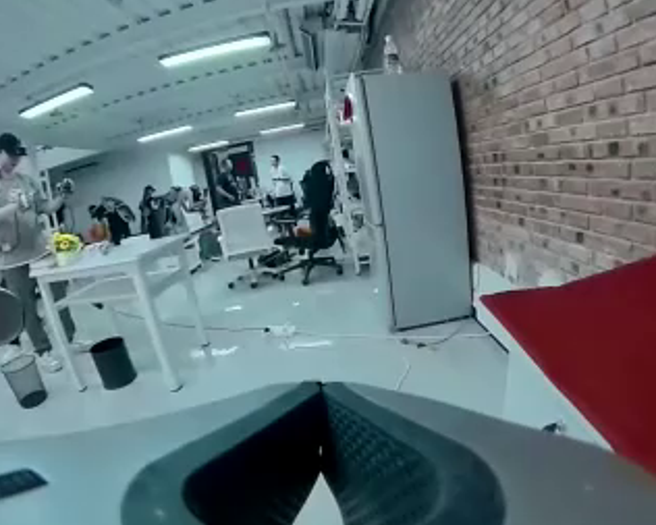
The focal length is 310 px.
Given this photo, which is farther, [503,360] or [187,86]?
[187,86]

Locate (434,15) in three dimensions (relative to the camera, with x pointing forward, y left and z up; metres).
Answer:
(1.513, -0.661, 1.475)

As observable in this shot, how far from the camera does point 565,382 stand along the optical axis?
11.36 inches

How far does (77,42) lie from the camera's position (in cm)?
225.5

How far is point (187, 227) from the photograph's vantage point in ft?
12.472

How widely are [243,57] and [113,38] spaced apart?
156.0cm

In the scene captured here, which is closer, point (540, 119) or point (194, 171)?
point (540, 119)

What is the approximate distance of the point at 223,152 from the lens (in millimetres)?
3865

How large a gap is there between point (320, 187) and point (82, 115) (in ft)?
12.092

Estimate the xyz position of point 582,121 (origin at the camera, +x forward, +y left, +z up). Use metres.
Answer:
(0.774, -0.808, 0.425)

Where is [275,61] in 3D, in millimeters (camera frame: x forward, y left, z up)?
(3550, 684, 2600)

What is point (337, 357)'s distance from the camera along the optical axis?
1725 mm

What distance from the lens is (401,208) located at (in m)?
1.660

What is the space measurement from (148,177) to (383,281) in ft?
12.417

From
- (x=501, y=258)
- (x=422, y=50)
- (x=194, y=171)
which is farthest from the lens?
(x=194, y=171)

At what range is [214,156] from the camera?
3860 mm

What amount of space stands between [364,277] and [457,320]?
120.2cm

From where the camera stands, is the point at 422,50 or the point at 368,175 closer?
the point at 368,175

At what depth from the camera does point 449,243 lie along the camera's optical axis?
1727 mm

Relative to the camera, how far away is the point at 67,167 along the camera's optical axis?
371.7 centimetres

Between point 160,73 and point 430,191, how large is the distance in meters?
3.737

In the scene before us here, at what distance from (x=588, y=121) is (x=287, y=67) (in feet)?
12.412

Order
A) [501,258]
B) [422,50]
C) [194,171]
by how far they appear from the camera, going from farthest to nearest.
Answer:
[194,171]
[422,50]
[501,258]
